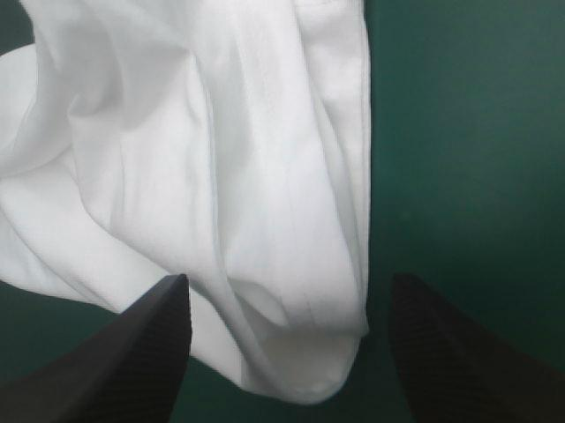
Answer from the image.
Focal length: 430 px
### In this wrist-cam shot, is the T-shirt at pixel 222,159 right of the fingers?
No

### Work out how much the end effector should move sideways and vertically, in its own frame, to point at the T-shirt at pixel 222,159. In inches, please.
0.9 in left / 1.2 in up

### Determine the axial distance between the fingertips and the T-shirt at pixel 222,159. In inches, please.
1.7 in

